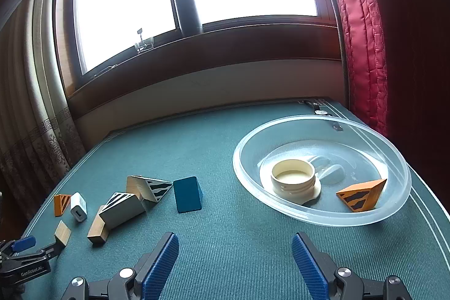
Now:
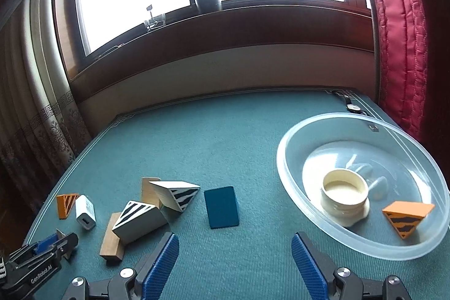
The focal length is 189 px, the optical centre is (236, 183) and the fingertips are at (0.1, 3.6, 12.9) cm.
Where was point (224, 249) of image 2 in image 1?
[187, 227]
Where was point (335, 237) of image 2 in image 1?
[283, 212]
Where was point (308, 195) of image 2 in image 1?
[262, 183]
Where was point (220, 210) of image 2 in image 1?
[186, 196]
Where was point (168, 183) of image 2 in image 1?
[146, 178]
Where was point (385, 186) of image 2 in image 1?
[341, 174]
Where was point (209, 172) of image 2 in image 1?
[183, 172]
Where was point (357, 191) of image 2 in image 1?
[306, 175]
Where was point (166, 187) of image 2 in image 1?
[144, 178]
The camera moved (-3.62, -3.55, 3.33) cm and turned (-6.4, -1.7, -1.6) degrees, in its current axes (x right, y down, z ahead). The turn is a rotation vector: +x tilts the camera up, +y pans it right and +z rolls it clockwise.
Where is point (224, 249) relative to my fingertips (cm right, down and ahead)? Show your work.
Match in image 1: (187, 227)
Lens distortion: small
Corrected for the turn = (187, 227) rotated by (6.4, 1.7, 1.6) degrees = (193, 204)
Shift in y = 204 - 249 = -45 px
Pixels from centre = 204 - 183 = 21 px
Depth = (focal length * move down - pixels from centre * move ahead) / shift = (189 * (-3.55) - 21 * 3.33) / (-45) = (-670.95 - 69.93) / (-45) = -740.88 / (-45) = 16.5 cm
Right of the camera = (x - centre x) * depth / focal length = (224 - 236) * 16.5 / 189 = -1.0 cm
Down from the camera = (y - centre y) * depth / focal length = (249 - 183) * 16.5 / 189 = 5.8 cm
Offset = (right, down, depth) - fingertips = (-1.0, 5.8, 16.5) - (0.1, 3.6, 12.9) = (-1.1, 2.2, 3.6) cm
Between the fingers? no
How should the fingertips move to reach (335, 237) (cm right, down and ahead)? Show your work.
Match in image 1: (283, 212)
Lens distortion: too large to triangulate
Depth: about 11.9 cm
Right of the camera: about 7.1 cm
Down from the camera: about 3.9 cm
Offset = (right, down, depth) - fingertips = (7.1, 3.9, 11.9) - (0.1, 3.6, 12.9) = (7.0, 0.3, -1.0) cm
Between the fingers? no
